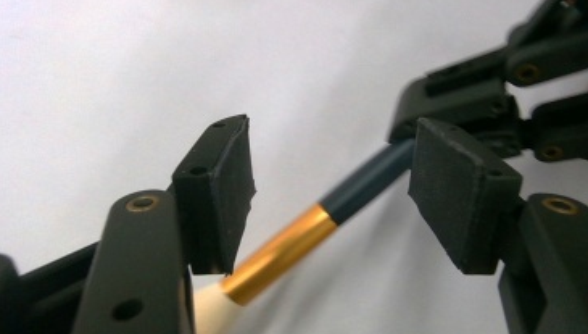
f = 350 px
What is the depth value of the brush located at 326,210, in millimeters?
Depth: 123 mm.
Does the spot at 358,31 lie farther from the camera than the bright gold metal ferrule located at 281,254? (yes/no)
yes
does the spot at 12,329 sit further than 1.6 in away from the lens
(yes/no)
yes
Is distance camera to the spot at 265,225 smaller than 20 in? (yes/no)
yes
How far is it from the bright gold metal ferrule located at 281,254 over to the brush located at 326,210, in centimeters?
The distance is about 2.2 cm.
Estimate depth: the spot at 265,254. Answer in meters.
That's 0.124 m.
